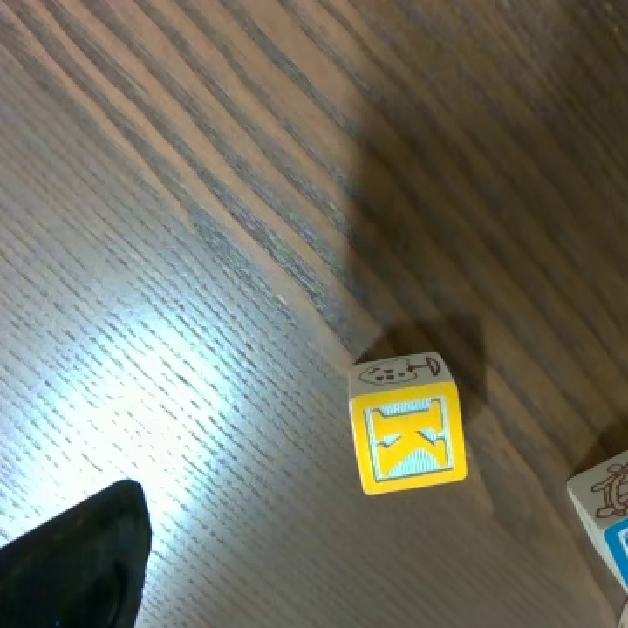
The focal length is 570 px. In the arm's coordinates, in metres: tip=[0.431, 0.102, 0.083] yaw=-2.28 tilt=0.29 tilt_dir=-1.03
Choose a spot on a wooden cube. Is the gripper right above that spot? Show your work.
Wooden cube: pixel (405, 407)
Where the gripper would land: (363, 400)
Gap right in the image ≈ 0.011 m
Gap up in the image ≈ -0.002 m
Image right, in the arm's axes = (cos(yaw), sin(yaw)) = (cos(-2.28), sin(-2.28)) = (-0.651, -0.759)
Image up, in the arm's axes = (-sin(yaw), cos(yaw)) = (0.759, -0.651)
Move = gap right × image right + gap up × image up = 0.011 × (-0.651, -0.759) + (-0.002) × (0.759, -0.651) = (-0.009, -0.007) m
Target = tip + move = (0.431, 0.102) + (-0.009, -0.007) = (0.422, 0.095) m
Length of the move = √((-0.009)² + (-0.007)²) = 0.011 m
Lined up (within 0.02 m)? 0.011 < 0.02, so yes
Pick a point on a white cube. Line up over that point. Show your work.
White cube: pixel (606, 489)
Where the gripper would land: (363, 400)
Gap right in the image ≈ 0.080 m
Gap up in the image ≈ -0.038 m
Image right, in the arm's axes = (cos(yaw), sin(yaw)) = (cos(-2.28), sin(-2.28)) = (-0.651, -0.759)
Image up, in the arm's axes = (-sin(yaw), cos(yaw)) = (0.759, -0.651)
Move = gap right × image right + gap up × image up = 0.080 × (-0.651, -0.759) + (-0.038) × (0.759, -0.651) = (-0.081, -0.036) m
Target = tip + move = (0.431, 0.102) + (-0.081, -0.036) = (0.350, 0.066) m
Length of the move = √((-0.081)² + (-0.036)²) = 0.089 m
Lined up to begin with (within 0.02 m)? 0.089 ≥ 0.02, so no
